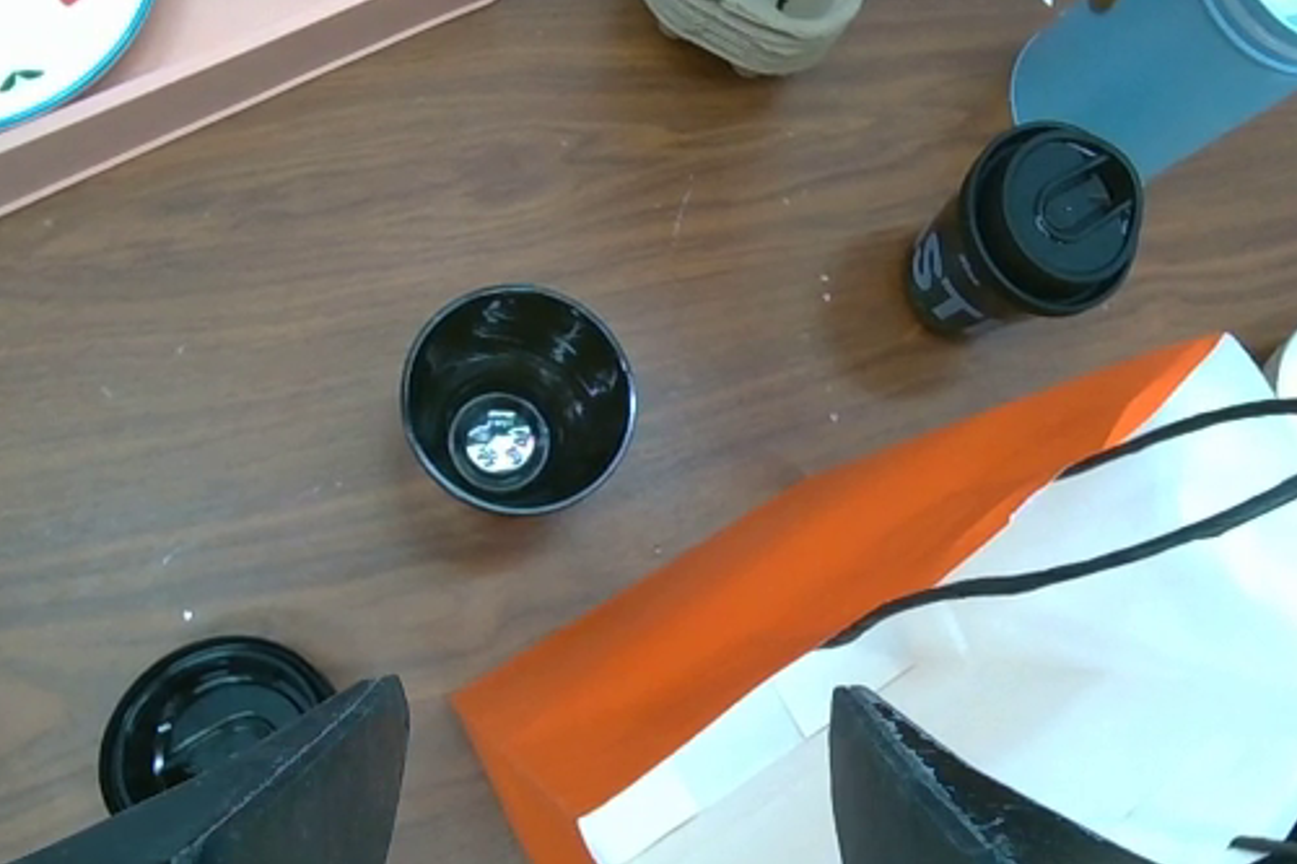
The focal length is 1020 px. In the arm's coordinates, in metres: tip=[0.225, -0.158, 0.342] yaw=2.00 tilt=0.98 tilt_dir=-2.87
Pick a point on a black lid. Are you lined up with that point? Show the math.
Black lid: at (219, 694)
Where the gripper would land if lowered straight down: (476, 673)
Error right in the picture ~ -0.105 m
Error up in the picture ~ -0.008 m
Picture right, in the arm's axes = (cos(yaw), sin(yaw)) = (cos(2.00), sin(2.00)) = (-0.416, 0.909)
Picture up, in the arm's axes = (-sin(yaw), cos(yaw)) = (-0.909, -0.416)
Move = error right * picture right + error up * picture up = -0.105 * (-0.416, 0.909) + (-0.008) * (-0.909, -0.416) = (0.051, -0.092) m
New position = tip + move = (0.225, -0.158) + (0.051, -0.092) = (0.276, -0.250) m
Length of the move = sqrt(0.051**2 + (-0.092)**2) = 0.105 m
Lined up (within 0.02 m)? 0.105 >= 0.02, so no
